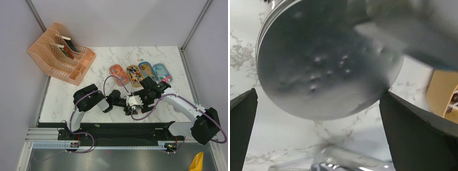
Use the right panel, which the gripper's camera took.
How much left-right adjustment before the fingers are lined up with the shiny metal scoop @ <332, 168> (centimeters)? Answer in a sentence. The TCP must translate sideways to align with the shiny metal scoop @ <332, 168>, by 1.9 cm to the right.
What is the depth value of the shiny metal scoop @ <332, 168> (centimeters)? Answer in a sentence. The range from the camera to the shiny metal scoop @ <332, 168> is 28.8 cm.
